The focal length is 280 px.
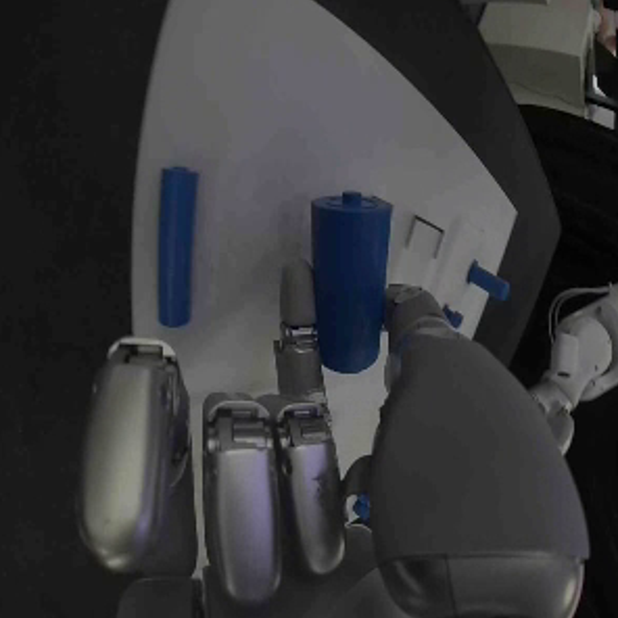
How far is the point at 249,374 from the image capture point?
0.158 metres

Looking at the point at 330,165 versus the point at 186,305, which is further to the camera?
the point at 330,165

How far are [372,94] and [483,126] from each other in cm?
12.9

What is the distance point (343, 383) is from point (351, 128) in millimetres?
133

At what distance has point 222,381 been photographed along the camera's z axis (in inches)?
5.90

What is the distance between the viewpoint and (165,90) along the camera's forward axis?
95 millimetres

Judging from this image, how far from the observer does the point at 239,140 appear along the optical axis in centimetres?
11.7

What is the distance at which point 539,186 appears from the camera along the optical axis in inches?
12.16

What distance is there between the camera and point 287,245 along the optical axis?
14.8 cm

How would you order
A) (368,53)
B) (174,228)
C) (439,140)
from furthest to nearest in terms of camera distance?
(439,140) → (368,53) → (174,228)

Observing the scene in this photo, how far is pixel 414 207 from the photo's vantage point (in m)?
0.184

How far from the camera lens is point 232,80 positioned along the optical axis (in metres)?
0.105

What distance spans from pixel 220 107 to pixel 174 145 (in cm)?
2.2

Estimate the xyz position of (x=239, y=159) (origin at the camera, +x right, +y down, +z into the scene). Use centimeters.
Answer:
(-3.2, -5.4, 12.0)

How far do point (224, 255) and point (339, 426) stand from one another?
13.7 centimetres

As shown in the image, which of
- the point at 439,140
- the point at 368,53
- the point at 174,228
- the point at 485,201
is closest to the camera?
the point at 174,228

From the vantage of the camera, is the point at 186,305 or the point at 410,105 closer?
the point at 186,305

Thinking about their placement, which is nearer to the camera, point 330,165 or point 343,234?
point 343,234

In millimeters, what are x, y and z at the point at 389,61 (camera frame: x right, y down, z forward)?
(41, -115, 136)

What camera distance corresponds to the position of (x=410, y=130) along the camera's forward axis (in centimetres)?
16.0

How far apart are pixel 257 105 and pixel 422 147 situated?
0.112m

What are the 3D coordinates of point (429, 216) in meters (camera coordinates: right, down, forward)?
(0.087, -0.058, 0.194)

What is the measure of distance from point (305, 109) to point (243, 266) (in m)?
0.068
